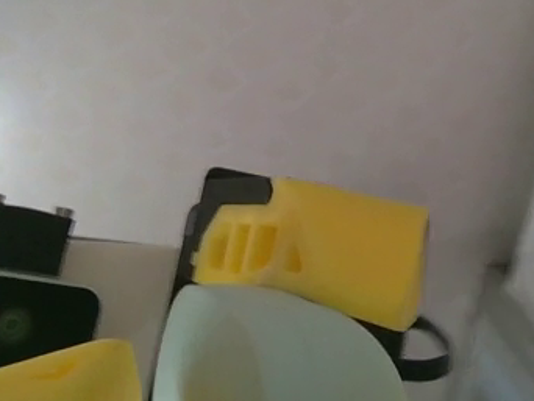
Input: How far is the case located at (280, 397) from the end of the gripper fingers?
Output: 18 mm
